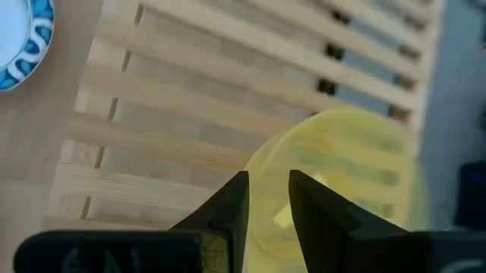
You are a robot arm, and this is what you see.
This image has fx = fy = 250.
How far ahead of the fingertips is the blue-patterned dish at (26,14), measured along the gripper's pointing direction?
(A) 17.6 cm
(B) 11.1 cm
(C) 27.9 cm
A
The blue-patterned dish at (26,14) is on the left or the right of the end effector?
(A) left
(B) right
A
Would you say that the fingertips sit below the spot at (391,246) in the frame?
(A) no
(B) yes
A
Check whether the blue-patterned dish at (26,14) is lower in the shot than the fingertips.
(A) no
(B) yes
A
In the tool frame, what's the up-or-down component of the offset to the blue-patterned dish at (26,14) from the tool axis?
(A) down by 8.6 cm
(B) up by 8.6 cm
B
